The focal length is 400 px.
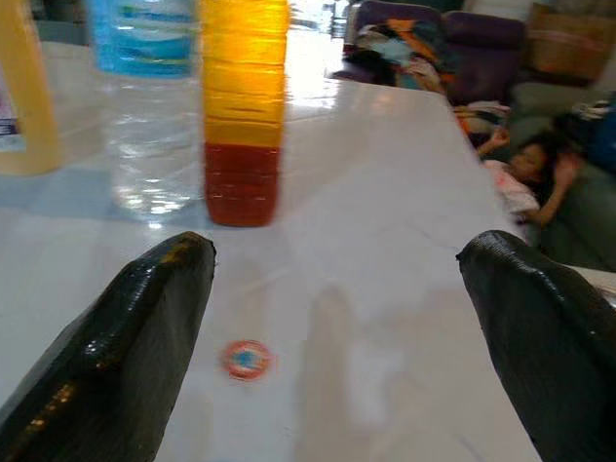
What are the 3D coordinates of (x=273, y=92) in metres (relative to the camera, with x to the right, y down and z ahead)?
(-0.020, -0.081, 0.230)

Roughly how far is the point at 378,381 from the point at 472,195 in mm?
255

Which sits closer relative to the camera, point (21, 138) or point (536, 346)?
point (536, 346)

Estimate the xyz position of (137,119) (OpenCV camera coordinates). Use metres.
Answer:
(-0.105, -0.069, 0.244)

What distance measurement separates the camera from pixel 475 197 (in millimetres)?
379

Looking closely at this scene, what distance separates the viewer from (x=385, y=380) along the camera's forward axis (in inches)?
7.38

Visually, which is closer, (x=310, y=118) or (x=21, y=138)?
(x=21, y=138)

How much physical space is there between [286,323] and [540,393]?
14.9 cm

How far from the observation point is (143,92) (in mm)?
234

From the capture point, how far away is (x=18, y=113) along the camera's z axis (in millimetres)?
278

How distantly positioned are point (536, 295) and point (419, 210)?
0.27 metres

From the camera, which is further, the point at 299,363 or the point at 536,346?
the point at 299,363

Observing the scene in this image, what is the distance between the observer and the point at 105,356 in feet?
0.19

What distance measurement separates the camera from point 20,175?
30.3cm

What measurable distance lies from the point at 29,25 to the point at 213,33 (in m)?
0.15

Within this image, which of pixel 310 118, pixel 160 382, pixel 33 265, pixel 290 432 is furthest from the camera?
pixel 310 118

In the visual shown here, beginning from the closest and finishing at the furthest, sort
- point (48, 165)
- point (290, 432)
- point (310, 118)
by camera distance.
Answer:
point (290, 432) → point (48, 165) → point (310, 118)

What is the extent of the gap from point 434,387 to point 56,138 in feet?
1.04

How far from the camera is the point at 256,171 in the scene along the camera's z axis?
257 mm

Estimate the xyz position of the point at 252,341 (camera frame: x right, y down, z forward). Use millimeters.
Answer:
(-27, 54, 196)

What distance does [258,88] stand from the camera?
228mm

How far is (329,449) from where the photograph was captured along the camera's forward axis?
6.19 inches

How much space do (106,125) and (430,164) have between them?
0.32 meters
